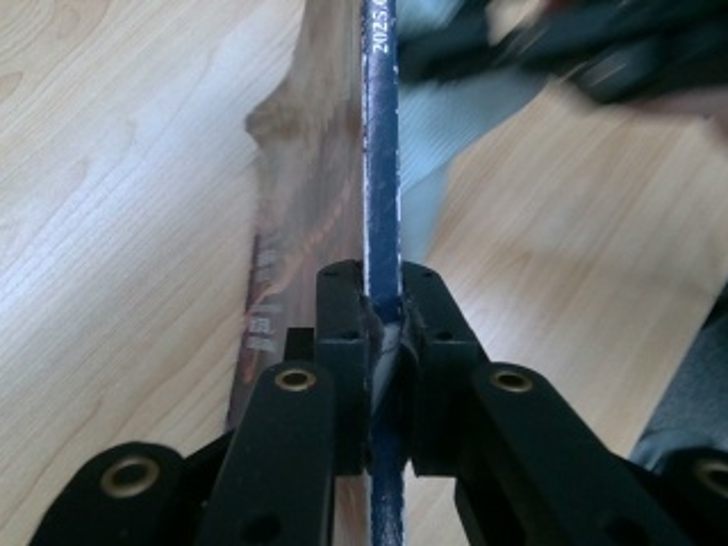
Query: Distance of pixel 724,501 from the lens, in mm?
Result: The camera is separated from pixel 724,501 by 56mm.
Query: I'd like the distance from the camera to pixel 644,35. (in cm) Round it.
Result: Pixel 644,35 lies at roughly 13cm from the camera.
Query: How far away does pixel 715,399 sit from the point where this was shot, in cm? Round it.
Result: Pixel 715,399 has a depth from the camera of 114cm.
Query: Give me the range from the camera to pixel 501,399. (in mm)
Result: Seen from the camera, pixel 501,399 lies at a depth of 70mm.
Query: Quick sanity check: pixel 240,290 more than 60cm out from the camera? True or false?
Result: False
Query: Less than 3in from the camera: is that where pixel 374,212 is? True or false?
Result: False
